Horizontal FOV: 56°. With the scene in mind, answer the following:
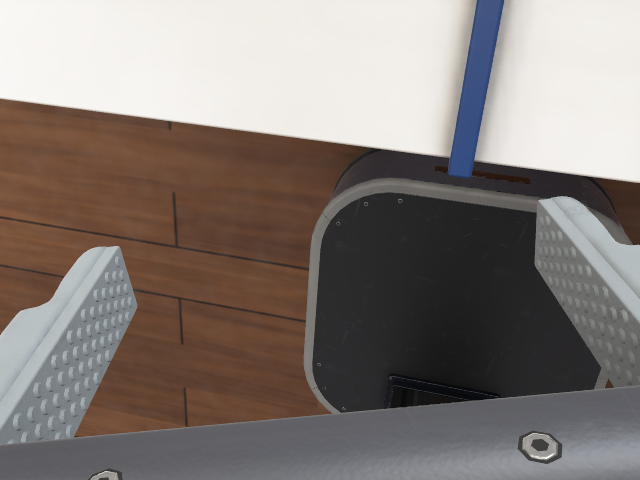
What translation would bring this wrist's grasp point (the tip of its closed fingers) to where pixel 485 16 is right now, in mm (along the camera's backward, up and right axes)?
(-109, 105, 72)

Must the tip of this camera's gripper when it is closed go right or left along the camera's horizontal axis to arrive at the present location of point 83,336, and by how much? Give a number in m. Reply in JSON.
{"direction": "left", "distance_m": 0.055}

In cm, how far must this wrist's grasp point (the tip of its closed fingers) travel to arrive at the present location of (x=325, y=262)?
77.2

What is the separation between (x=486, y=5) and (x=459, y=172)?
0.08m

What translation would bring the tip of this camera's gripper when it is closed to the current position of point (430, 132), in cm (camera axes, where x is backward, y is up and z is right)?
(-15.0, 6.0, 5.5)

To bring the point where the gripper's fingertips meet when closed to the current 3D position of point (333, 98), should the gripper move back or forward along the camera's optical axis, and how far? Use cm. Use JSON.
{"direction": "forward", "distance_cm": 15.4}

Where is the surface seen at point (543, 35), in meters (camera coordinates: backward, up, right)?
(-0.282, 0.096, 0.104)

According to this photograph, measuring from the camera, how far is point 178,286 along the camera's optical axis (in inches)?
52.79

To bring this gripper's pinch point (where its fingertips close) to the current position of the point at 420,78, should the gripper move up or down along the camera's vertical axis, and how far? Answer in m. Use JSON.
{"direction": "up", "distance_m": 0.085}

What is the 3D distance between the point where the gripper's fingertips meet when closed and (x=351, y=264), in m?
0.77

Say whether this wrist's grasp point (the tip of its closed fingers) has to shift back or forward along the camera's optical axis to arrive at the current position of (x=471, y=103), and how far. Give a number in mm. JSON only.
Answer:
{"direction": "forward", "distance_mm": 127}

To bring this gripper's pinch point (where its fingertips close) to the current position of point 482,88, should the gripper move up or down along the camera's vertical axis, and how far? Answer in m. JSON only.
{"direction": "up", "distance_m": 0.076}

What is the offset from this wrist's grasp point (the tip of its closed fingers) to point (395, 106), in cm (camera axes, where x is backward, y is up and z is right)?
(-14.8, 7.3, 3.7)

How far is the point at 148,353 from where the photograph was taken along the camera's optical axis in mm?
1453

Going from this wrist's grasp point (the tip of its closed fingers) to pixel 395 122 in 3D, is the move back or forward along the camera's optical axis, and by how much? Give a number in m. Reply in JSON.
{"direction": "forward", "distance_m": 0.152}

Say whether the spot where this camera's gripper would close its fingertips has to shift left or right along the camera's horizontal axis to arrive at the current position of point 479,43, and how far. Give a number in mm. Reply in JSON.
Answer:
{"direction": "right", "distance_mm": 71}

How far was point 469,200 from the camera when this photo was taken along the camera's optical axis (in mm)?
840

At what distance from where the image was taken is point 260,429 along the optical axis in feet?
0.25
